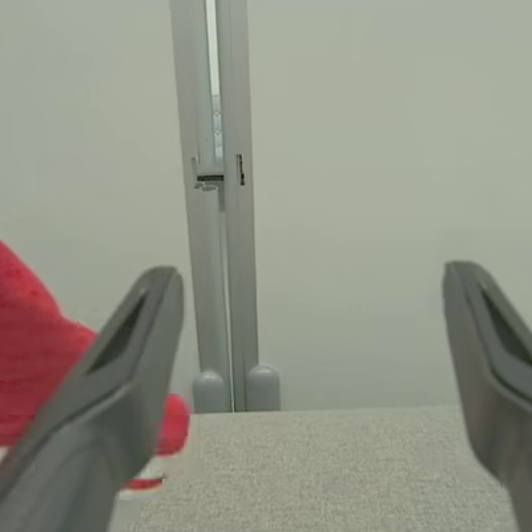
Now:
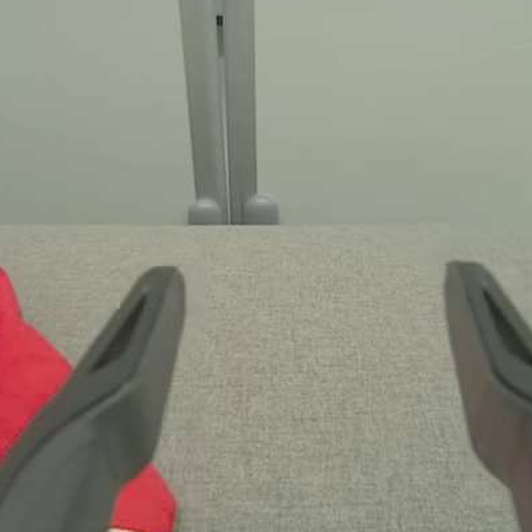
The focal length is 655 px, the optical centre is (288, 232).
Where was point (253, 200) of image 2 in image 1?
[255, 370]
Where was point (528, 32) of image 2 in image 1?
[505, 206]
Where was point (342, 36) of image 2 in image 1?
[334, 214]
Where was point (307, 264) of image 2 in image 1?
[305, 453]
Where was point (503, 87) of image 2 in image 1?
[486, 254]
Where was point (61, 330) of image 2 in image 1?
out of view
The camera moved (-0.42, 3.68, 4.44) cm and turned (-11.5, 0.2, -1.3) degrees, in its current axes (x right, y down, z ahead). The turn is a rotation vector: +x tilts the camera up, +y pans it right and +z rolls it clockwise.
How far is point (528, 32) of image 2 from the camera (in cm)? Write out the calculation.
Match in image 1: (505, 206)
Lens distortion: small
With the camera's turn undone = (505, 206) rotated by (11.5, -0.2, 1.3) degrees = (511, 77)
Shift in y = 77 - 32 = 45 px
Pixels from centre = 77 - 232 = -155 px
Depth = (focal length * move down - pixels from centre * move ahead) / shift = (655 * 3.68 - (-155) * 4.44) / 45 = (2410.4 - (-688.2)) / 45 = 3098.6 / 45 = 68.9 cm
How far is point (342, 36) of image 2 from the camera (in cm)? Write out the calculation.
Match in image 1: (334, 214)
Lens distortion: small
With the camera's turn undone = (334, 214) rotated by (11.5, -0.2, 1.3) degrees = (335, 81)
Shift in y = 81 - 36 = 45 px
Pixels from centre = 81 - 232 = -151 px
Depth = (focal length * move down - pixels from centre * move ahead) / shift = (655 * 3.68 - (-151) * 4.44) / 45 = (2410.4 - (-670.44)) / 45 = 3080.84 / 45 = 68.5 cm
